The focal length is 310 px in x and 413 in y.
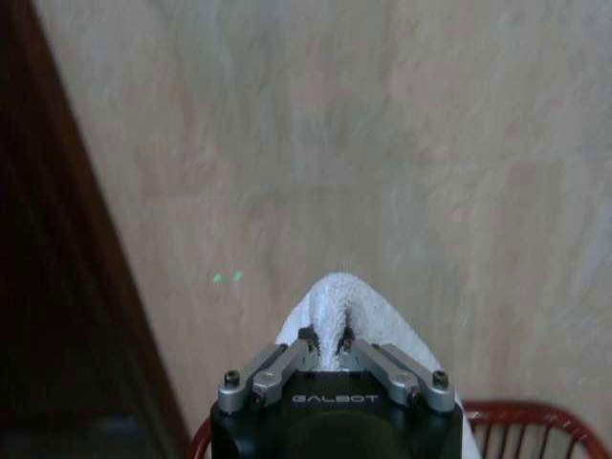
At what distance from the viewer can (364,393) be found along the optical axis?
0.446 feet

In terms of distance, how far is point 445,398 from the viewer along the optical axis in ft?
0.410

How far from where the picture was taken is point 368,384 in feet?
0.464
